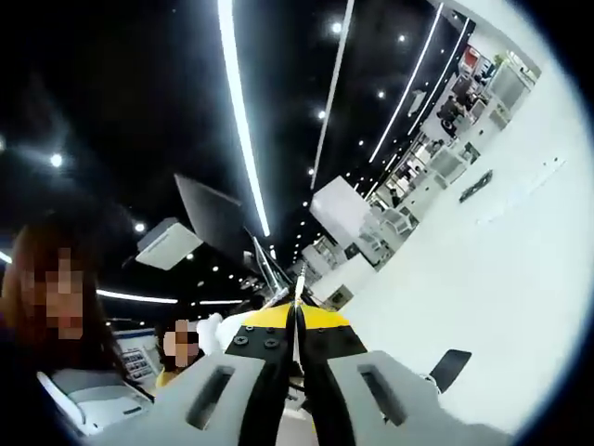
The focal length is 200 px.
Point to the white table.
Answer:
[520,279]

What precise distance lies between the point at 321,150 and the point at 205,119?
252.3 cm

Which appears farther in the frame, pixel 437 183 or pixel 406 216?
pixel 406 216

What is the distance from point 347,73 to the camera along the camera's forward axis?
8.029ft

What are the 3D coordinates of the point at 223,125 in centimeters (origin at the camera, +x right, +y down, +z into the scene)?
(-88.2, -117.6, 208.7)

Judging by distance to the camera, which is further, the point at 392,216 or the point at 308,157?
the point at 308,157

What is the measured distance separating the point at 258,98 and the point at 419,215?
111.03 inches

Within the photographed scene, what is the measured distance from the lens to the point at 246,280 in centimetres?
563.9

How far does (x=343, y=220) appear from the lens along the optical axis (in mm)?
4639

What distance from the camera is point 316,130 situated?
3192 mm

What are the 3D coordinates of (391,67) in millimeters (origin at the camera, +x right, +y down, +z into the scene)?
(1913, -3082, 2646)

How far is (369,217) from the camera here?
400.8 cm

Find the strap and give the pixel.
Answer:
[431, 378]

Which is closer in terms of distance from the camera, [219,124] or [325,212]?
[219,124]

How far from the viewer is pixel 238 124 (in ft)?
6.273

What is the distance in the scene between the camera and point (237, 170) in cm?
282.5

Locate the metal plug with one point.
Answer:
[302, 277]

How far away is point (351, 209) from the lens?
185.17 inches

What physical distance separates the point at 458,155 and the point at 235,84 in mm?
2410

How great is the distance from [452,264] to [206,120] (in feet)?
7.987
